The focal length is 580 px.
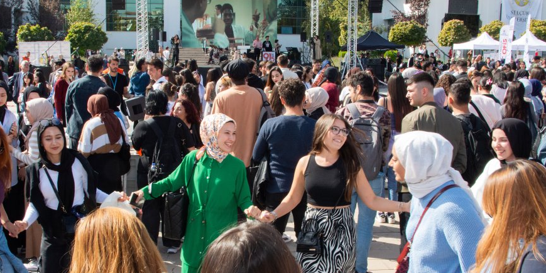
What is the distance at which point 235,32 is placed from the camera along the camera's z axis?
4548 centimetres

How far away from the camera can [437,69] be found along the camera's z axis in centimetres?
2013

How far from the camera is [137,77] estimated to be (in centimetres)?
991

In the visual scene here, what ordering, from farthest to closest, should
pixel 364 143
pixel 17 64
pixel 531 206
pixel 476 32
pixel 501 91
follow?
pixel 476 32 > pixel 17 64 > pixel 501 91 > pixel 364 143 > pixel 531 206

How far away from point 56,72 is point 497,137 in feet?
30.5

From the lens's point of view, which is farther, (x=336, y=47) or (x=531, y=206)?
(x=336, y=47)

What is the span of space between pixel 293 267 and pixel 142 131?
405 centimetres

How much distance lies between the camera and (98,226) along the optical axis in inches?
80.2

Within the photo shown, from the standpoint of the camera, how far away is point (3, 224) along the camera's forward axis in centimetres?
368

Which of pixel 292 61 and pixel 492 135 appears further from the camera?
pixel 292 61

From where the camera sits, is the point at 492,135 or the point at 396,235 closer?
the point at 492,135

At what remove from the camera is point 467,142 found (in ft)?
18.1

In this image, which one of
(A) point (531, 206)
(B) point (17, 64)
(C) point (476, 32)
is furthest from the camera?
(C) point (476, 32)

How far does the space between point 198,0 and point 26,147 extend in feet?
134

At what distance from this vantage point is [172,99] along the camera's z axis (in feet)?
26.1

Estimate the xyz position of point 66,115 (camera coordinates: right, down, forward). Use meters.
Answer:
(-2.91, -0.30, 8.16)

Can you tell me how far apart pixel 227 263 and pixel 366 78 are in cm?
404

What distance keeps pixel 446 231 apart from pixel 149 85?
288 inches

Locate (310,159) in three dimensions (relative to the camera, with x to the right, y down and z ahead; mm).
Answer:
(252, 155, 4002)

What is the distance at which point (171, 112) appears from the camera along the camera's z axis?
6.58m

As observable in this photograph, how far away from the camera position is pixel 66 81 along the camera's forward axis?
9.49 metres

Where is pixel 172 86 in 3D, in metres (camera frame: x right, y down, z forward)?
(-1.35, -0.67, 7.82)

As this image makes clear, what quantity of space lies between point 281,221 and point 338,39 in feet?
110
